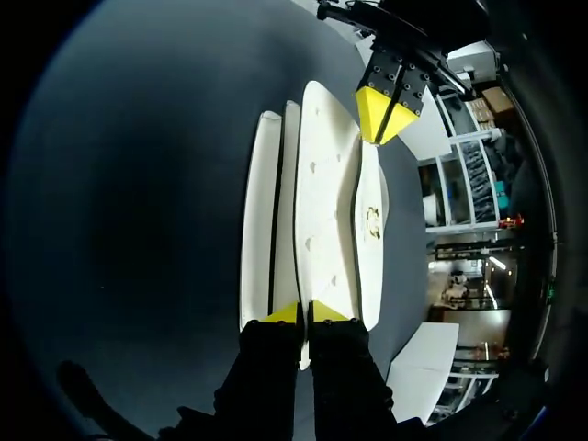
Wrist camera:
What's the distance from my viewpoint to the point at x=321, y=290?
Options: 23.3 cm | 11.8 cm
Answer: 11.8 cm
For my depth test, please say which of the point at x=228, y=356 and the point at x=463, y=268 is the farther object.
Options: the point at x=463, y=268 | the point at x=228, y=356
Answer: the point at x=463, y=268
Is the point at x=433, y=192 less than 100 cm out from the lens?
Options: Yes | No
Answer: No
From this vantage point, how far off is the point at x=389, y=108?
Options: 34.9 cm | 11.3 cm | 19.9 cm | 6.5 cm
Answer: 11.3 cm
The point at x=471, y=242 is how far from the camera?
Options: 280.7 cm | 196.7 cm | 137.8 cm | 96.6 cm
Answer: 196.7 cm
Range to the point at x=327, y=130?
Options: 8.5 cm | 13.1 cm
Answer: 13.1 cm
